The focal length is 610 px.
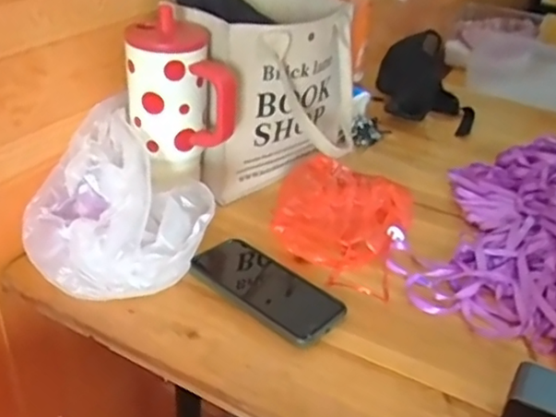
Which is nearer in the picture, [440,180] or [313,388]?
[313,388]

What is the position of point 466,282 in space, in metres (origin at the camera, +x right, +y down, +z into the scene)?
(0.204, 0.080, 0.654)

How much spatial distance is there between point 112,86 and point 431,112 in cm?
59.5

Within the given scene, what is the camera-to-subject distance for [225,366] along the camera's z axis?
0.56m

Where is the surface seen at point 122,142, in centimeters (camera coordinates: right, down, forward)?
(-16.7, -7.1, 67.0)

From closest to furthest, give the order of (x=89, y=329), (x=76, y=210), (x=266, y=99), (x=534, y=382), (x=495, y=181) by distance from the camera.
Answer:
(x=534, y=382) < (x=89, y=329) < (x=76, y=210) < (x=266, y=99) < (x=495, y=181)

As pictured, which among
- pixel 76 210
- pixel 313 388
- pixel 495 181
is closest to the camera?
pixel 313 388

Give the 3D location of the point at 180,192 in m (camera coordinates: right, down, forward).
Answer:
(-0.102, -0.017, 0.647)

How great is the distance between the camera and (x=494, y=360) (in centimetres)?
58.7

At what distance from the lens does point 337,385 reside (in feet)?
1.80

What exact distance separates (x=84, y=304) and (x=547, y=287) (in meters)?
0.48

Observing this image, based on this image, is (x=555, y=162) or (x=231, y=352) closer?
(x=231, y=352)

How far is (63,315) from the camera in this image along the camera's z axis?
24.36 inches

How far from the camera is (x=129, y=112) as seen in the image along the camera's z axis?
2.274ft

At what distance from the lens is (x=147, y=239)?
0.65 metres

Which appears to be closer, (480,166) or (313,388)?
(313,388)

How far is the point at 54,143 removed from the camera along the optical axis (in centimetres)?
70.0

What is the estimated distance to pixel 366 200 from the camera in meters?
0.77

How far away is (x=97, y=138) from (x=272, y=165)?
9.26 inches

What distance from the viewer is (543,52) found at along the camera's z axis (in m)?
1.87

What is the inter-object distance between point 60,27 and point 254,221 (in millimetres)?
301

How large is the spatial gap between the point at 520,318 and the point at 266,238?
0.29 meters

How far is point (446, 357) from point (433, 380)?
3.7 cm
